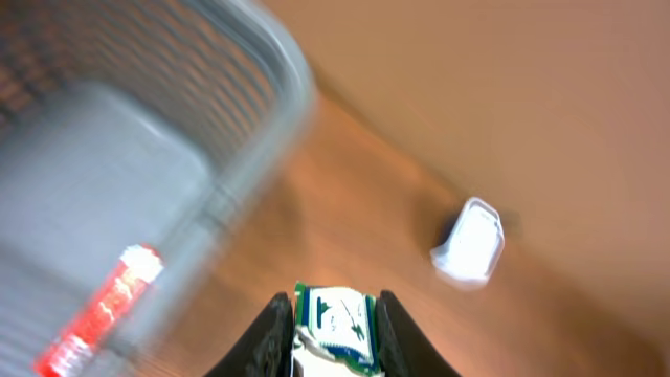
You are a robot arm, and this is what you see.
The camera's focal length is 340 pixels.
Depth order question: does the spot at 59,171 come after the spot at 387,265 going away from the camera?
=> No.
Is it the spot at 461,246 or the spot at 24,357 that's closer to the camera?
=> spot at 24,357
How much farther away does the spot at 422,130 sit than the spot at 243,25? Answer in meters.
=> 0.366
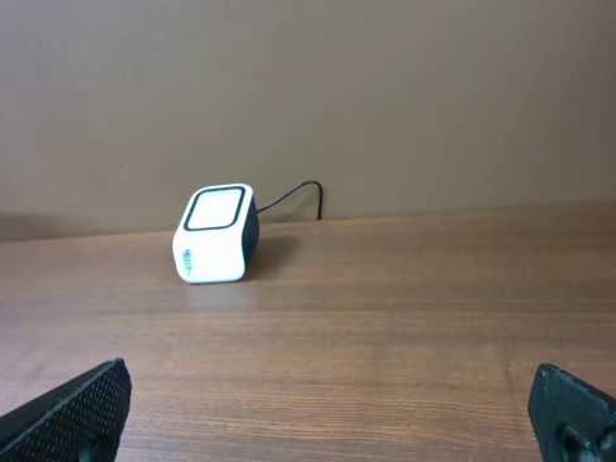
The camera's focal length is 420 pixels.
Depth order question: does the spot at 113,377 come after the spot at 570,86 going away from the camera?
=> No.
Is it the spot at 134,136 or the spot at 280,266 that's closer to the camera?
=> spot at 280,266
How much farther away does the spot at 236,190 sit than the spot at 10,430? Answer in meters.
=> 0.501
